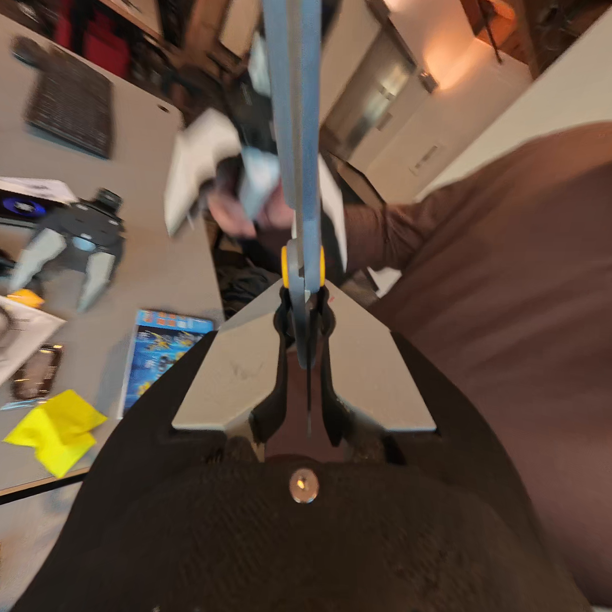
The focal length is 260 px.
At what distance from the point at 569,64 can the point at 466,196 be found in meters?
2.811

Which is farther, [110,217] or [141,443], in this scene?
[110,217]

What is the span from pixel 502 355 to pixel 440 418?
0.242m

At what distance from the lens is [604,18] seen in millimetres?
1769

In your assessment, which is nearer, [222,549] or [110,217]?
[222,549]

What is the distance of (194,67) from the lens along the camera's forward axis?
2.239 metres

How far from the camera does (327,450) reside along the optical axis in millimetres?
340

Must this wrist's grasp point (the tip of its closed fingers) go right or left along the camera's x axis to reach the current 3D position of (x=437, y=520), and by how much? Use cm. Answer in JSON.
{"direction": "right", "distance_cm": 2.3}

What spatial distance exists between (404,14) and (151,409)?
6.597 meters

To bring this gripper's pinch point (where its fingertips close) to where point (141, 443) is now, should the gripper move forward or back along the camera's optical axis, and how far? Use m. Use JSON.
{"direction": "back", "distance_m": 0.092}

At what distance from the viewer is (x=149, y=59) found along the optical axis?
2.818m

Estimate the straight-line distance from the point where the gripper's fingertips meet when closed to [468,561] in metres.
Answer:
0.127

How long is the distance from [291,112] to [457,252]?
31.8 centimetres

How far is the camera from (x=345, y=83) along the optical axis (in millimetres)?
4766

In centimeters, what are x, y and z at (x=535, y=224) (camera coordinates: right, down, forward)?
(23.7, -8.3, 26.4)

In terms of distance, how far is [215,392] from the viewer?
0.072m

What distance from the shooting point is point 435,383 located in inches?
2.95

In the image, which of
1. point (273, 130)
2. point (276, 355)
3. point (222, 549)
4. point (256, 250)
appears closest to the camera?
point (222, 549)

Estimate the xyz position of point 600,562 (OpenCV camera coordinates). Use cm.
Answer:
(22.0, 19.2, 19.2)

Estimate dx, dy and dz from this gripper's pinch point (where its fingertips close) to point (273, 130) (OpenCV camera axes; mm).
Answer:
(-24, -116, 40)

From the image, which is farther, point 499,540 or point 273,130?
point 273,130

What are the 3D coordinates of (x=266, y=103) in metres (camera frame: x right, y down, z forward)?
(-0.031, -0.159, 0.201)

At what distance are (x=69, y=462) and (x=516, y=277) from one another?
526mm

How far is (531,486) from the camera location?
8.54 inches

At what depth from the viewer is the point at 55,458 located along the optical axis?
0.292 metres

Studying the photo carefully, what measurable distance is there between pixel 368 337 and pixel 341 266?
8.5 centimetres

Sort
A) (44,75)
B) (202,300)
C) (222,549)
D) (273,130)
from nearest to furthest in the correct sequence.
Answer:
1. (222,549)
2. (273,130)
3. (202,300)
4. (44,75)
